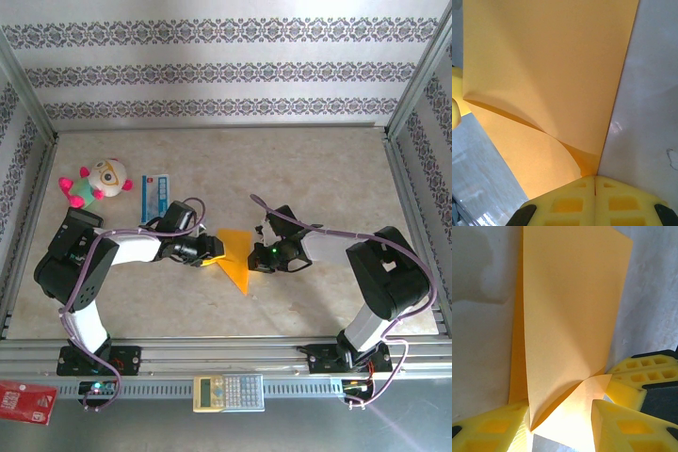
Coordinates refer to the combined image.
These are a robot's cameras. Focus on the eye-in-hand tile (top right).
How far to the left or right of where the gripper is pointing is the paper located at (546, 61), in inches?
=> left: 0.9 inches
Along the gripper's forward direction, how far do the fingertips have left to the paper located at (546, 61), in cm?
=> 2.1 centimetres
